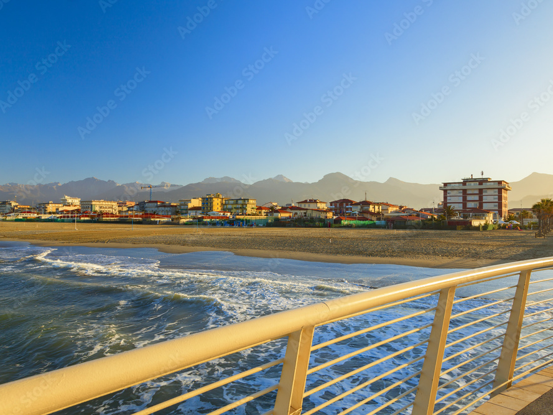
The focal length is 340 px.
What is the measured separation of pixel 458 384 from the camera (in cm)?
466

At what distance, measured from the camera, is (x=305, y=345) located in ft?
4.18

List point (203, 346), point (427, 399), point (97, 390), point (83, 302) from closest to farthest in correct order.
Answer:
point (97, 390) < point (203, 346) < point (427, 399) < point (83, 302)

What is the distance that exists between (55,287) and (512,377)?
12156 millimetres

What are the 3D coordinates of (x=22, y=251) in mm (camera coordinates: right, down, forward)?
(-16636, 2910, 22356)

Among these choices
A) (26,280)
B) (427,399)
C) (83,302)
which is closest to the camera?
(427,399)

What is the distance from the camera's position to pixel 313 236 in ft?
113

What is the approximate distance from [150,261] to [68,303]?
28.5 ft

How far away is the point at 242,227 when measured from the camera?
62.4 metres

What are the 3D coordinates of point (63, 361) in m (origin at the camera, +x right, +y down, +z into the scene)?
(-3.50, 2.52, 5.59)

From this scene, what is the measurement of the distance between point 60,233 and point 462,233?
48.9 m

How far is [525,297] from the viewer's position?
8.39 feet

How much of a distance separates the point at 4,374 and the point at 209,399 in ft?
10.7

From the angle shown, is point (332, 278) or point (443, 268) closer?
point (332, 278)

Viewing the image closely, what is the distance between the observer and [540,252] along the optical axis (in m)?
20.2

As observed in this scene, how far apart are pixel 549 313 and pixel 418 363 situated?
5.36 metres

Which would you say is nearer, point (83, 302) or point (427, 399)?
point (427, 399)

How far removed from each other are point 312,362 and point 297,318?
15.5ft

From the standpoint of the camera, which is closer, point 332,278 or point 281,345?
point 281,345

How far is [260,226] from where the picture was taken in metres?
65.3

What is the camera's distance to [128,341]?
248 inches

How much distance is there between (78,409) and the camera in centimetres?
439

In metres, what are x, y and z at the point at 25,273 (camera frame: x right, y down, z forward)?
(-9.91, 2.61, 13.45)
